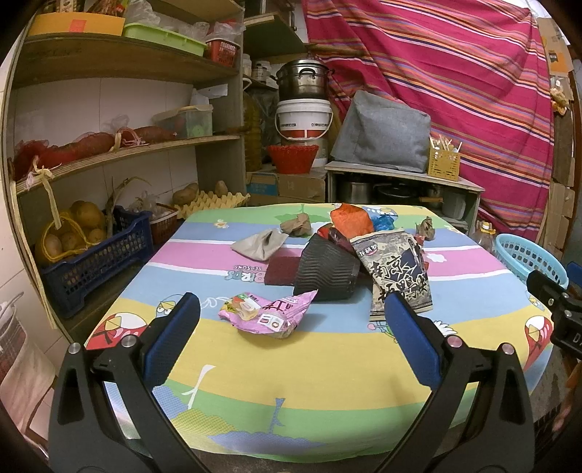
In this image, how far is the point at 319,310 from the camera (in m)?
0.27

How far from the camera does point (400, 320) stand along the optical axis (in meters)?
0.09

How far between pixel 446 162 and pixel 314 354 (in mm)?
1005

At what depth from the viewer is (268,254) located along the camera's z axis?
377 mm

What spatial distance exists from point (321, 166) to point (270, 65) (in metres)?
0.77

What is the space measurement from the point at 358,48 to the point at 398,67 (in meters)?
0.27

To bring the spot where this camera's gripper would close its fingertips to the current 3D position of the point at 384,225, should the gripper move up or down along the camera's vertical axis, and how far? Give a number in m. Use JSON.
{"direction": "up", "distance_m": 0.045}

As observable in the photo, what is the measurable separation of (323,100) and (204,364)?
1.22 meters

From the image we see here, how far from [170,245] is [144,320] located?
0.23m

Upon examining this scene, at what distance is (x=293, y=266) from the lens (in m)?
0.35

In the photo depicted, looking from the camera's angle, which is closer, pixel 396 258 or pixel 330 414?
pixel 330 414

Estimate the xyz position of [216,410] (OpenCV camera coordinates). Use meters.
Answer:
(-0.066, 0.160, 0.145)

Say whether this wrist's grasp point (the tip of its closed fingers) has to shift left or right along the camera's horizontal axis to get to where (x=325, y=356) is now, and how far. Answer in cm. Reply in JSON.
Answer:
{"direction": "right", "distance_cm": 3.7}

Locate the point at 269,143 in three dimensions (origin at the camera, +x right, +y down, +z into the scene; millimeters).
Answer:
(-122, -505, 1217)

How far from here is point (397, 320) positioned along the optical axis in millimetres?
93

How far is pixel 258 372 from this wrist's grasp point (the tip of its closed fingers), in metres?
0.12

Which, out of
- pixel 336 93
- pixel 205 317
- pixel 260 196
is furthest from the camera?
pixel 336 93

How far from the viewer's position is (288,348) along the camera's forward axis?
21.9 centimetres

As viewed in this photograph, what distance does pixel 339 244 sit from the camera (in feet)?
0.99

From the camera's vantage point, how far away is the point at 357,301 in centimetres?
28.5

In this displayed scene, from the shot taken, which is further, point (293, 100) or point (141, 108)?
point (293, 100)

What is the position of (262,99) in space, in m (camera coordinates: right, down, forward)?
(-0.165, -0.783, 1.162)

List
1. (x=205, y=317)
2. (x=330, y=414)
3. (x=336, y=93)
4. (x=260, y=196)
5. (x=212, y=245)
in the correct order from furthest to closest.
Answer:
(x=336, y=93) > (x=260, y=196) > (x=212, y=245) > (x=205, y=317) > (x=330, y=414)

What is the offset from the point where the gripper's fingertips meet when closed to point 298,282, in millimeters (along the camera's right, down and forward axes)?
(10, 28, 144)

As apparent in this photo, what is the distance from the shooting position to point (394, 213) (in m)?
0.59

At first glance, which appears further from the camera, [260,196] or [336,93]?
[336,93]

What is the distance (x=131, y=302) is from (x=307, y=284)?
10.43 inches
